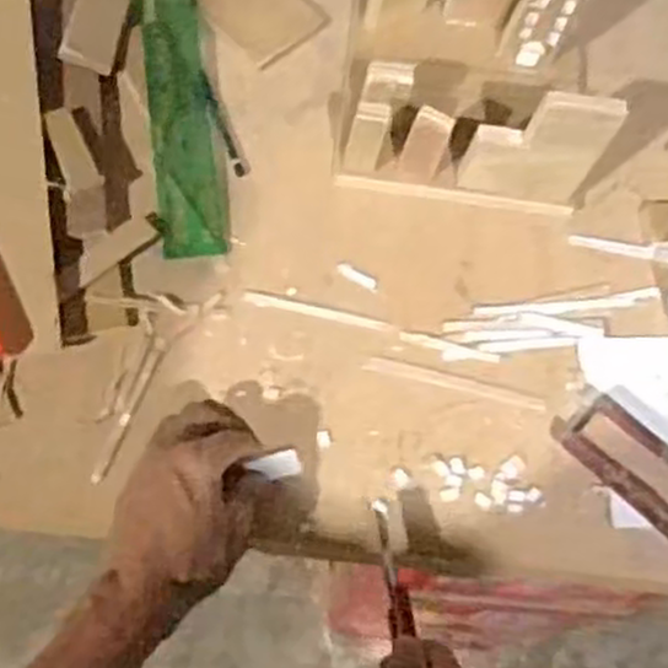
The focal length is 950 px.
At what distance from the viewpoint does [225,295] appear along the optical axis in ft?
2.124

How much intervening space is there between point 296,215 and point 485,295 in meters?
0.144

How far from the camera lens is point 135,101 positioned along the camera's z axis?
2.252 ft

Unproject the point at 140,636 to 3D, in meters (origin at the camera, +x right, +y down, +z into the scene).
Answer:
(-0.097, 0.150, 0.479)

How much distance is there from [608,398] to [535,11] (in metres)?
0.274

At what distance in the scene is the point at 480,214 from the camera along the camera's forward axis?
2.344ft

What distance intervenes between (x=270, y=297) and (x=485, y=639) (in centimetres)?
79.2

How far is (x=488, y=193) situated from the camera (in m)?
0.686

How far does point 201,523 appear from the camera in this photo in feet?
1.720

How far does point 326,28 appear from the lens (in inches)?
29.25

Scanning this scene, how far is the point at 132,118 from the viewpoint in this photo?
68.1 cm

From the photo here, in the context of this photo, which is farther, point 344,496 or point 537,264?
point 537,264

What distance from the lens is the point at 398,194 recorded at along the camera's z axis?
2.270ft

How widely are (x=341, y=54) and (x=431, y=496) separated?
0.344 m

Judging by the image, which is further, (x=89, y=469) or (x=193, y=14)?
(x=193, y=14)

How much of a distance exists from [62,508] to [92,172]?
0.232 m

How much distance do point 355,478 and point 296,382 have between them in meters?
0.072

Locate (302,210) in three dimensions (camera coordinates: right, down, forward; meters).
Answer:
(-0.023, -0.090, 0.685)

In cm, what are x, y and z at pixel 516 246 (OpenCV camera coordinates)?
(13.1, -6.5, 70.7)

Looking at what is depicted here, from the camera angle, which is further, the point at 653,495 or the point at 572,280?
the point at 572,280

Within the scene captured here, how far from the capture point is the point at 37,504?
0.586 m
